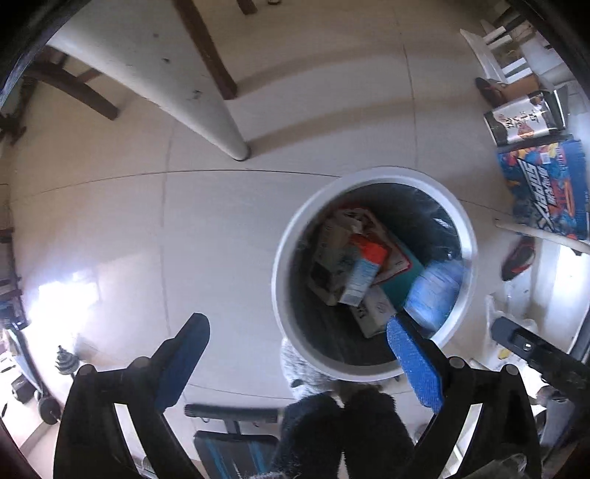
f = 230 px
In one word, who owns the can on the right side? Unknown
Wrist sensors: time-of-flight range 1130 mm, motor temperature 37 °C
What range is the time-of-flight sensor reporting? 1130 mm
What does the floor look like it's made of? Glossy, light-colored tiles
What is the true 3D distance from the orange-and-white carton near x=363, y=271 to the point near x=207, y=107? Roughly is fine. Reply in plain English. ~274 mm
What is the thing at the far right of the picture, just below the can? It is a blue package with colorful printing and white lettering.
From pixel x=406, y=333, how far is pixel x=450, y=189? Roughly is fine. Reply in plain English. approx 566 mm
